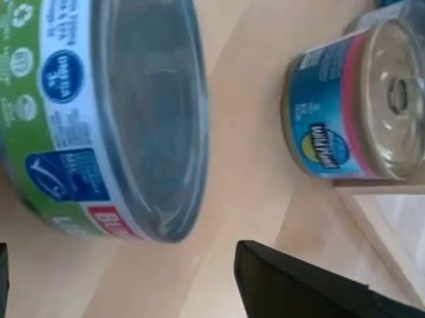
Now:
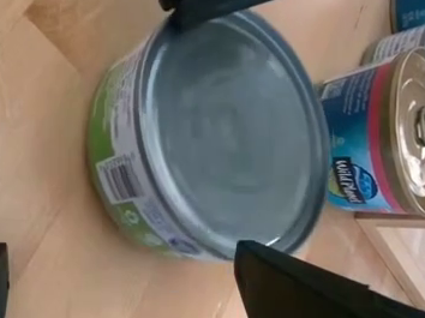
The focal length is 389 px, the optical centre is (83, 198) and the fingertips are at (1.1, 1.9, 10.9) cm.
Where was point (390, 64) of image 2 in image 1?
[364, 34]
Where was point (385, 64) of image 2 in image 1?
[359, 34]
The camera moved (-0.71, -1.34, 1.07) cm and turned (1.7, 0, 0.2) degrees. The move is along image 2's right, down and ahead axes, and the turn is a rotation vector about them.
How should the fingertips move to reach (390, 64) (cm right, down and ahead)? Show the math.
Match in image 1: (364, 34)
Lens distortion: small
With the camera's turn undone = (364, 34) rotated by (-1.7, 0, -0.2) degrees = (360, 46)
Parallax in x = 360 - 390 = -30 px
Pixels from centre = 360 - 83 = 277 px
Depth = (focal length · move right - pixels from centre · move ahead) / parallax = (389 · (-0.71) - 277 · 1.07) / (-30) = (-276.19 - 296.39) / (-30) = -572.58 / (-30) = 19.1 cm
Right of the camera ≈ 15.3 cm
Down from the camera ≈ -6.7 cm
From the fingertips = (right, down, depth) - fingertips = (15.3, -6.7, 19.1) - (1.1, 1.9, 10.9) = (14.2, -8.6, 8.2) cm
Is that point where the fingertips would close? no
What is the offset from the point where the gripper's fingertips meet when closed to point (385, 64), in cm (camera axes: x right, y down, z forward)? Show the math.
Match in image 1: (359, 34)
Lens distortion: small
With the camera's turn undone = (359, 34) rotated by (-1.7, 0, -0.2) degrees = (355, 46)
Parallax in x = 355 - 385 = -30 px
Pixels from centre = 355 - 83 = 272 px
Depth = (focal length · move right - pixels from centre · move ahead) / parallax = (389 · (-0.71) - 272 · 1.07) / (-30) = (-276.19 - 291.04) / (-30) = -567.23 / (-30) = 18.9 cm
Right of the camera ≈ 14.9 cm
Down from the camera ≈ -6.6 cm
From the fingertips = (right, down, depth) - fingertips = (14.9, -6.6, 18.9) - (1.1, 1.9, 10.9) = (13.8, -8.5, 8.0) cm
Is that point where the fingertips would close? no
